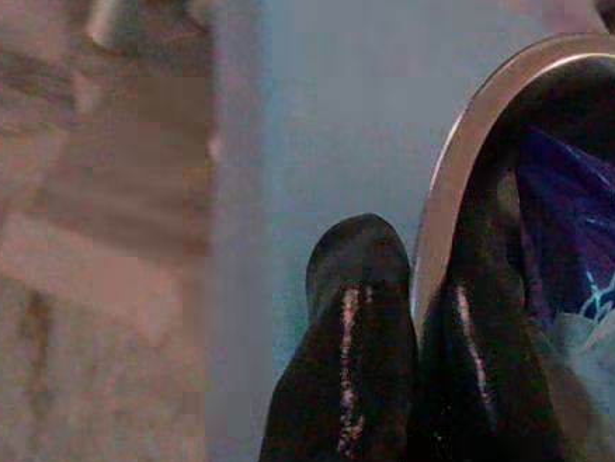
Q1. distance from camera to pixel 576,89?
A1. 134 mm.

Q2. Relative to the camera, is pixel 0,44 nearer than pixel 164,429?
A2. Nope.

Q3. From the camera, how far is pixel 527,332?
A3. 66 mm.

